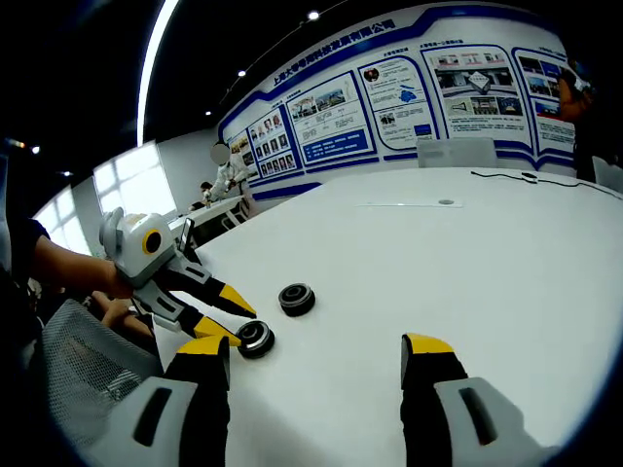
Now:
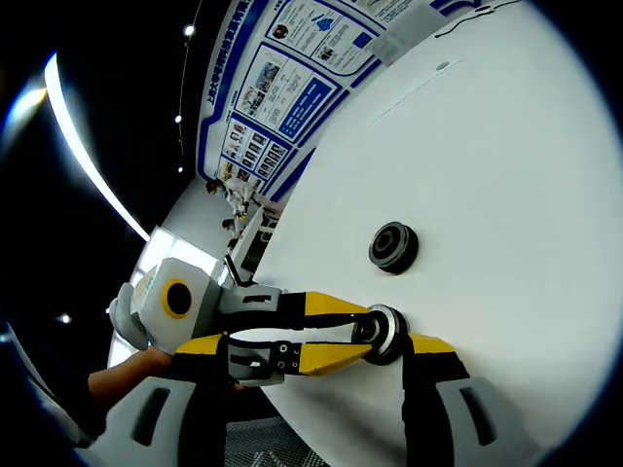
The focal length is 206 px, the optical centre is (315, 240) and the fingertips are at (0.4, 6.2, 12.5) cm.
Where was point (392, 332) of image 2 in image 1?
[260, 341]
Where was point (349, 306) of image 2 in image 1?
[246, 306]
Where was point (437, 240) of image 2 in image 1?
[326, 312]
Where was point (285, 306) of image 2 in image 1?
[209, 285]
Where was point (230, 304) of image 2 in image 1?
[176, 265]
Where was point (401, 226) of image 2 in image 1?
[309, 289]
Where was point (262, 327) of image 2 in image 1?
[187, 291]
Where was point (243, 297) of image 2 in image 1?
[186, 266]
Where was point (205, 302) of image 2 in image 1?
[163, 255]
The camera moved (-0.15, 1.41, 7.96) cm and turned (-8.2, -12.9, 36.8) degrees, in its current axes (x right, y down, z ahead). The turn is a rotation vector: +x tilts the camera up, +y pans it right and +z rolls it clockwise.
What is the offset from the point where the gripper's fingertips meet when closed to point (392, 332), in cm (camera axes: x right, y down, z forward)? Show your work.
Match in image 1: (260, 341)
Lens distortion: too large to triangulate
Depth ≈ 11.5 cm
Right of the camera ≈ 4.9 cm
Down from the camera ≈ 5.9 cm
From the fingertips = (right, down, depth) - fingertips = (4.9, 5.9, 11.5) - (0.4, 6.2, 12.5) = (4.5, -0.3, -1.0) cm
Between the fingers? maybe
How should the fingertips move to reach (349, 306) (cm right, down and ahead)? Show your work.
Match in image 1: (246, 306)
Lens distortion: too large to triangulate
Depth ≈ 13.9 cm
Right of the camera ≈ 2.4 cm
Down from the camera ≈ 4.7 cm
From the fingertips = (right, down, depth) - fingertips = (2.4, 4.7, 13.9) - (0.4, 6.2, 12.5) = (2.0, -1.5, 1.4) cm
Between the fingers? maybe
